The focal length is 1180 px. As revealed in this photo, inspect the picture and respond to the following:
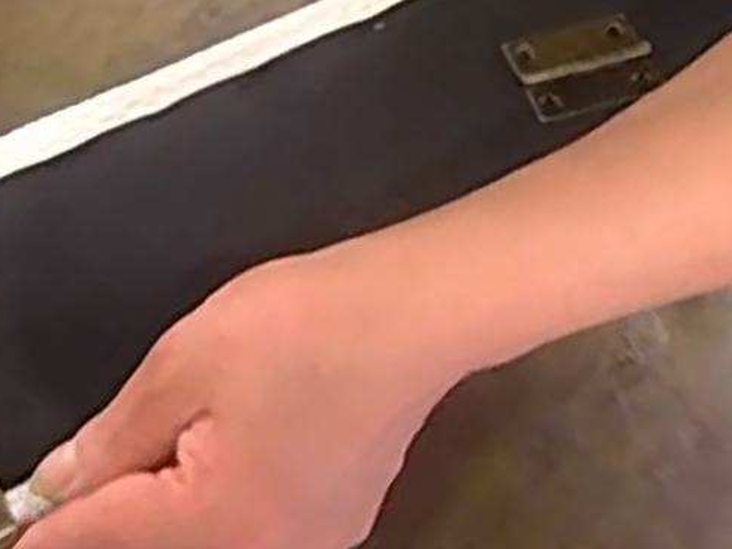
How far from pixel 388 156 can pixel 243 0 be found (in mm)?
110

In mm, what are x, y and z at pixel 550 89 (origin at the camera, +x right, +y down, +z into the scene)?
(66, -68, 434)

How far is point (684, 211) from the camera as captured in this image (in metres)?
0.324

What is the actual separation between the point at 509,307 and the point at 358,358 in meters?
0.047

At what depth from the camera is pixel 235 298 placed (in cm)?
33.9

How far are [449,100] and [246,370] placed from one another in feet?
0.512

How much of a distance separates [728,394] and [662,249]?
131mm

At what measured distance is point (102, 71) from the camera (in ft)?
1.502

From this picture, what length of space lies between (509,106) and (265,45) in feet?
0.300

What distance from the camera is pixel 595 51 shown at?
44.3cm

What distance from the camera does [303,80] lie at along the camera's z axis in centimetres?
42.6

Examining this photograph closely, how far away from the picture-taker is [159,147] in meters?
0.408

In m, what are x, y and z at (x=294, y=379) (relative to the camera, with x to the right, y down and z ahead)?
(-0.020, 0.027, 0.313)

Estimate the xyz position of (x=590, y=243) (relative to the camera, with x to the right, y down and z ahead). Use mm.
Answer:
(59, -9, 326)

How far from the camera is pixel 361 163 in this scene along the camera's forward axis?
0.418 meters

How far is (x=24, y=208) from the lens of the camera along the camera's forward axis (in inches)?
15.30

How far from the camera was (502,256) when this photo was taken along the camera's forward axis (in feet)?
1.061

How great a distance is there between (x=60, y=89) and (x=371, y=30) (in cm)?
12.4
